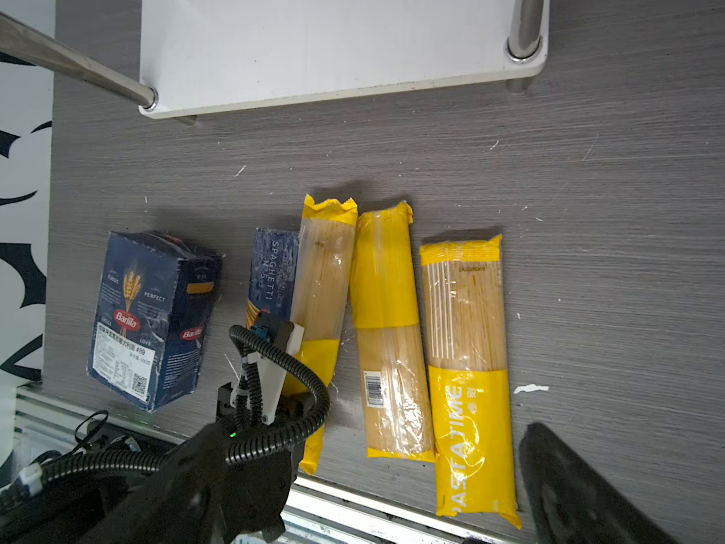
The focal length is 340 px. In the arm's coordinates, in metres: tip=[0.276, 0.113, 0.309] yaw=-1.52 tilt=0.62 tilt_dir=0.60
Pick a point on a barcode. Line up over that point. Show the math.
Barcode: at (374, 390)
Where the gripper would land: (473, 313)
Offset right in the image: about -0.109 m
Offset up in the image: about -0.085 m
Image right, in the arm's axes = (cos(yaw), sin(yaw)) = (cos(-1.52), sin(-1.52)) = (0.051, -0.999)
Image up, in the arm's axes = (-sin(yaw), cos(yaw)) = (0.999, 0.051)
Move = offset right * image right + offset up * image up = -0.109 * (0.051, -0.999) + (-0.085) * (0.999, 0.051) = (-0.090, 0.105) m
New position = tip + move = (0.276, 0.113) + (-0.090, 0.105) = (0.186, 0.218) m
Distance to move = sqrt((-0.090)^2 + 0.105^2) = 0.138 m
Lined up already (within 0.02 m)? 0.138 >= 0.02, so no
